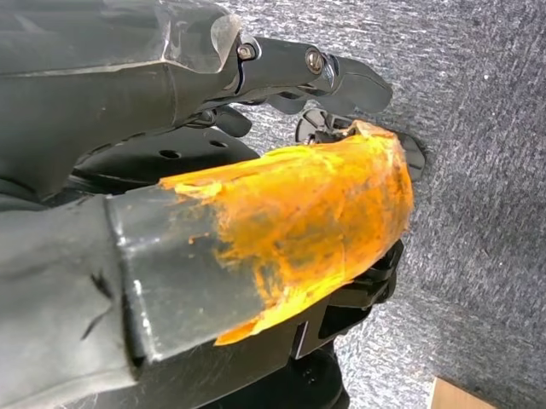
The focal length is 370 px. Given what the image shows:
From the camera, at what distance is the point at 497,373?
60.5 centimetres

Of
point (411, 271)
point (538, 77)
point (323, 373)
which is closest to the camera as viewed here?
point (323, 373)

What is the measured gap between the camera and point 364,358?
0.74 m

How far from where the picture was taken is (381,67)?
0.56 meters

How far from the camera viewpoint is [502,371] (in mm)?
600

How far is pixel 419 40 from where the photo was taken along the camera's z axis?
52.6 centimetres

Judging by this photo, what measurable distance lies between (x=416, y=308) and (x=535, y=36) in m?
0.46

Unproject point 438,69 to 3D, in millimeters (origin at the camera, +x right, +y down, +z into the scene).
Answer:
(241, -198, 524)

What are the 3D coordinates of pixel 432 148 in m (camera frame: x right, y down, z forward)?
(0.248, -0.087, 0.559)

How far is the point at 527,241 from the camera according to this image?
20.71 inches

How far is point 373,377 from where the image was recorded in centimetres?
74.1

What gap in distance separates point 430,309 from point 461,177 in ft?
0.80

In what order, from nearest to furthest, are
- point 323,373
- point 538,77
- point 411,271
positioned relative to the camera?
point 323,373 < point 538,77 < point 411,271

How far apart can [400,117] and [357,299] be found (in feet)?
1.37

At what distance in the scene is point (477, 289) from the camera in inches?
22.96

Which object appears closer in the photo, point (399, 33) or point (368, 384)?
point (399, 33)

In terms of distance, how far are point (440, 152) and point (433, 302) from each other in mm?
264

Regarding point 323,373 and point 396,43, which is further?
point 396,43

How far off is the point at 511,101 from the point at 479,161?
0.09 metres

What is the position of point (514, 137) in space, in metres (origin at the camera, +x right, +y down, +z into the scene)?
(0.341, -0.095, 0.498)

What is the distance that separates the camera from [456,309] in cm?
61.1

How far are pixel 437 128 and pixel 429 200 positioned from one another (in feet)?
0.38
